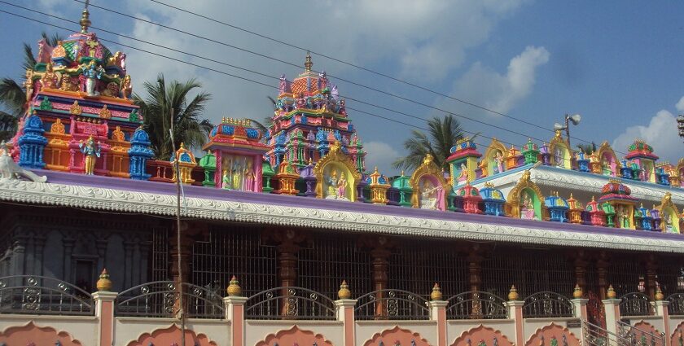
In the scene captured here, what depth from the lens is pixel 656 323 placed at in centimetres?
2247

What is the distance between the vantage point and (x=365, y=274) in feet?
63.8

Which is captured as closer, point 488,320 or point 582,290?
point 488,320

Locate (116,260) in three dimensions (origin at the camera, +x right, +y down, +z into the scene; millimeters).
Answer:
(-4636, 1788, 16375)

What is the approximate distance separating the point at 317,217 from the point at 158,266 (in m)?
3.58

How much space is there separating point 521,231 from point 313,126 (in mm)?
15785

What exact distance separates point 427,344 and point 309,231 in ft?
11.9

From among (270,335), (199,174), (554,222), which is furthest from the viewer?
(554,222)

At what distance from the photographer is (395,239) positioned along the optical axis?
64.7 feet

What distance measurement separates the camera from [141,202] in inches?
616

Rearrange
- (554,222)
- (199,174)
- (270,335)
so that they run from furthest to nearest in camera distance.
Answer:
(554,222), (199,174), (270,335)

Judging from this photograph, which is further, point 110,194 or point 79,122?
point 79,122

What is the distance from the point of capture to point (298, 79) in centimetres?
3859

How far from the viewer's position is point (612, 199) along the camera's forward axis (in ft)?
86.6

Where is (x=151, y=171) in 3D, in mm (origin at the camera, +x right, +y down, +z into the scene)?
(-4172, -36, 17438)

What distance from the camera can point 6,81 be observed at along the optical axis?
29047 millimetres

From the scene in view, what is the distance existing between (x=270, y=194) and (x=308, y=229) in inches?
45.6

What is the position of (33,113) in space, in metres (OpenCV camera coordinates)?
(-6.75, -1.30, 17.48)

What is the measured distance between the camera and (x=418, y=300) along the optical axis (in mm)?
20250

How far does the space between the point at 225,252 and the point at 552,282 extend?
10260mm

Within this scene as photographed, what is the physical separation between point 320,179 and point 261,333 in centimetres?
534

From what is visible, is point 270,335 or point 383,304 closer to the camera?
point 270,335

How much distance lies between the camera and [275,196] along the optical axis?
712 inches
